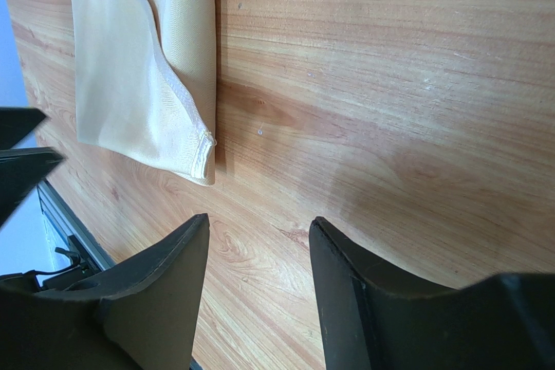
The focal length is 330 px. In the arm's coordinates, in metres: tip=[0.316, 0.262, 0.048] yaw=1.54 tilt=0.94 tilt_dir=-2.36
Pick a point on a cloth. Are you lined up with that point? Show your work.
Cloth: at (166, 109)
Going straight down, the gripper lands at: (303, 203)
Error right in the picture ≈ -0.092 m
Error up in the picture ≈ 0.045 m
Picture right, in the arm's axes = (cos(yaw), sin(yaw)) = (cos(1.54), sin(1.54)) = (0.031, 1.000)
Picture up, in the arm's axes = (-sin(yaw), cos(yaw)) = (-1.000, 0.031)
Move = error right * picture right + error up * picture up = -0.092 * (0.031, 1.000) + 0.045 * (-1.000, 0.031) = (-0.048, -0.091) m
New position = tip + move = (0.316, 0.262) + (-0.048, -0.091) = (0.268, 0.171) m
Length of the move = sqrt((-0.048)^2 + (-0.091)^2) = 0.103 m
Lined up (within 0.02 m)? 0.103 >= 0.02, so no
